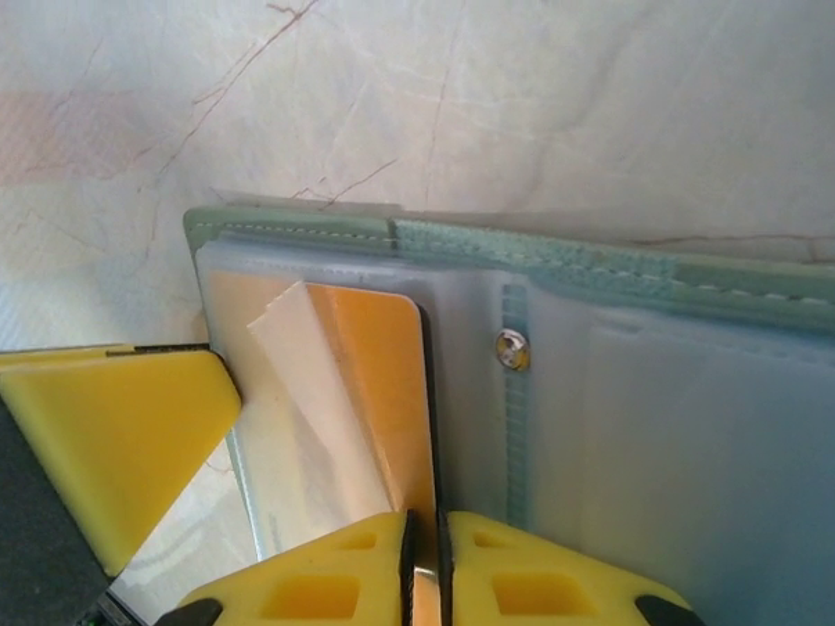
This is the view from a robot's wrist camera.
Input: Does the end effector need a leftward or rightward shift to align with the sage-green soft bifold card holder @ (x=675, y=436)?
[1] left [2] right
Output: 2
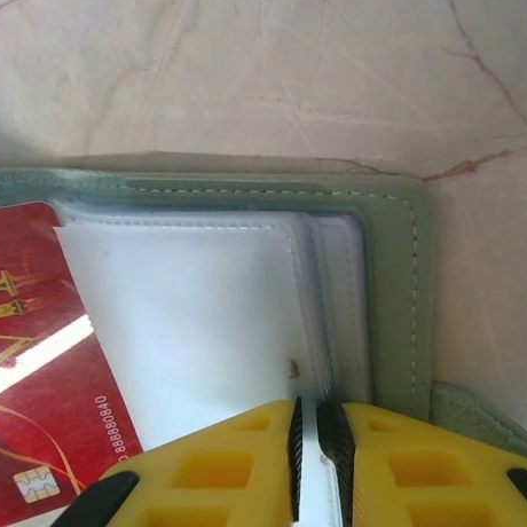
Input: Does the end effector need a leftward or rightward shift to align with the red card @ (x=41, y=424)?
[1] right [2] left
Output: 2
